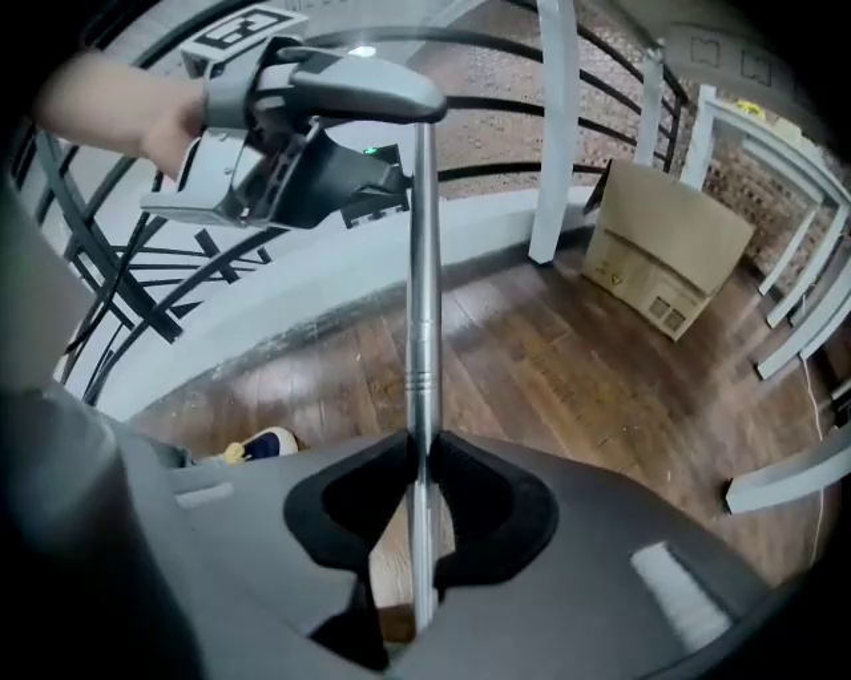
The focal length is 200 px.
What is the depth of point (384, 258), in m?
0.455
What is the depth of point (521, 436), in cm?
26.0
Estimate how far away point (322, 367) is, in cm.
37.3
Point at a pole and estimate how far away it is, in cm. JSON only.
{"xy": [423, 275], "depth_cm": 10.7}
